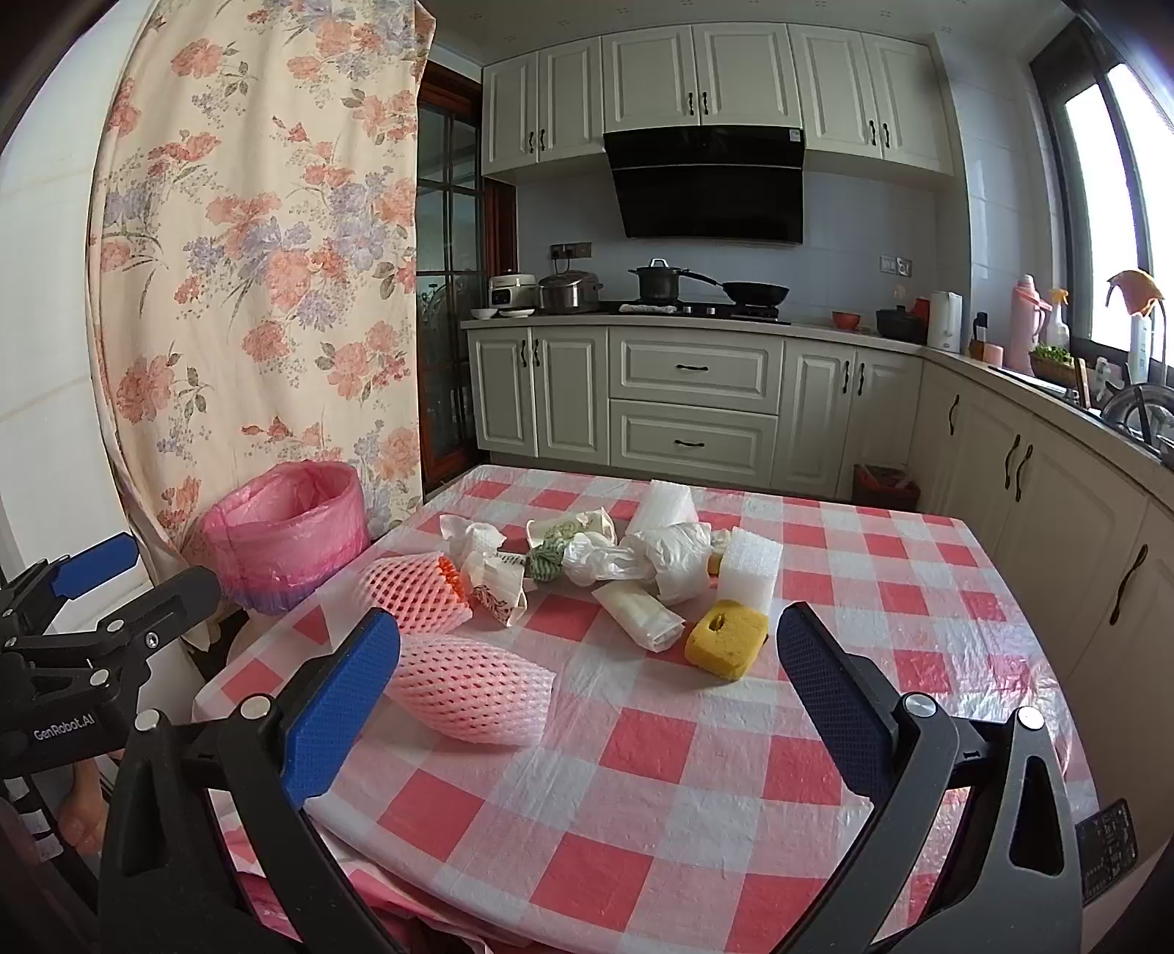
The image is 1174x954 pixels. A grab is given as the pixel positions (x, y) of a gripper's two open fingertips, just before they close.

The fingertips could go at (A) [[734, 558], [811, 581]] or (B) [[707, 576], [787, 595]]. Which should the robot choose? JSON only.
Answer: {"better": "B", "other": "finger_hits_object"}

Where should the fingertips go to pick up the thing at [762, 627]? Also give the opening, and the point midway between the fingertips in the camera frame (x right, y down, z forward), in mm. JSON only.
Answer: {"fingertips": [[701, 581], [781, 611]], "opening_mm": 80, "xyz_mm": [132, 98, 374]}

